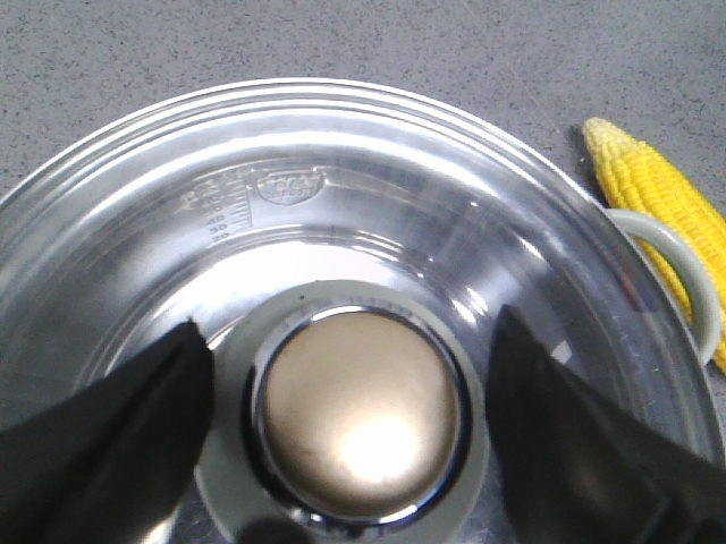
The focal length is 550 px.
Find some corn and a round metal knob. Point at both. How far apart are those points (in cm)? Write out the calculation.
Corn: at (639, 180), depth ≈ 33.4 cm
Round metal knob: at (361, 410), depth ≈ 10.6 cm
Gap in the image plane ≈ 17.9 cm
Depth gap = 33.4 − 10.6 = 22.8 cm
Total distance = √(gap in the image plane² + depth gap²) = √(17.9² + 22.8²) = 29.0 cm
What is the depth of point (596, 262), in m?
0.20
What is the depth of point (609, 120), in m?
0.40
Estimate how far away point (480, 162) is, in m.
0.21
